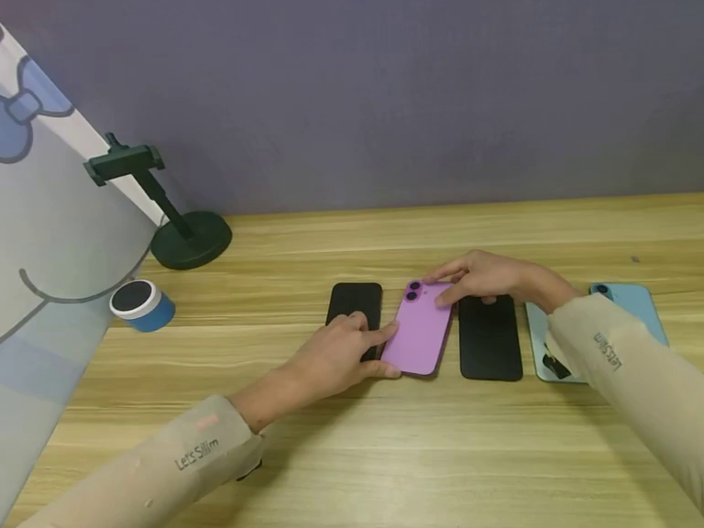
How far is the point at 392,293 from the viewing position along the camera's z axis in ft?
1.870

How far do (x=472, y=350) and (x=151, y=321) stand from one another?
433 mm

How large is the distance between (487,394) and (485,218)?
0.295 meters

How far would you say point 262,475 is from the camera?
0.448 meters

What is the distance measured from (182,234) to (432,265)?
0.401 meters

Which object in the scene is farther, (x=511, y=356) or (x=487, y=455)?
(x=511, y=356)

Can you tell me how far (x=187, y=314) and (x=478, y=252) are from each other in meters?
0.415

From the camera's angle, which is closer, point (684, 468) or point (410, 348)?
point (684, 468)

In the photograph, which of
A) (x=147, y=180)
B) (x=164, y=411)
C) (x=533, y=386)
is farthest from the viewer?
(x=147, y=180)

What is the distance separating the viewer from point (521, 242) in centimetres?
59.1

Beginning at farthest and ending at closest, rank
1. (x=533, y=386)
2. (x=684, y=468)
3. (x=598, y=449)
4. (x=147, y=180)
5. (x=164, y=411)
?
(x=147, y=180), (x=164, y=411), (x=533, y=386), (x=598, y=449), (x=684, y=468)

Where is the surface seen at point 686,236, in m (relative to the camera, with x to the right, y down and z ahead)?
(0.465, -0.041, 0.547)

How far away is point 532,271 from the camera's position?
420 millimetres

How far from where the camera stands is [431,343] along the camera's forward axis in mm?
493

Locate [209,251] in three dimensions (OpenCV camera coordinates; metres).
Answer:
(-0.227, -0.022, 0.678)

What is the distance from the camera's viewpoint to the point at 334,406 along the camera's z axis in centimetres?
47.8

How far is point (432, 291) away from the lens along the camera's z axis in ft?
1.795

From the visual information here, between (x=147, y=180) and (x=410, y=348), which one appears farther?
(x=147, y=180)

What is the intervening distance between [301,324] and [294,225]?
0.203 meters

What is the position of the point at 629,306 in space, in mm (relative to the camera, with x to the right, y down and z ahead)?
(345, 60, 494)

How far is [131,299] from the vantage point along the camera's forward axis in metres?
0.559

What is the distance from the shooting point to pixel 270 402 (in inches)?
15.30

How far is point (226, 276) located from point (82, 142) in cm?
26.6
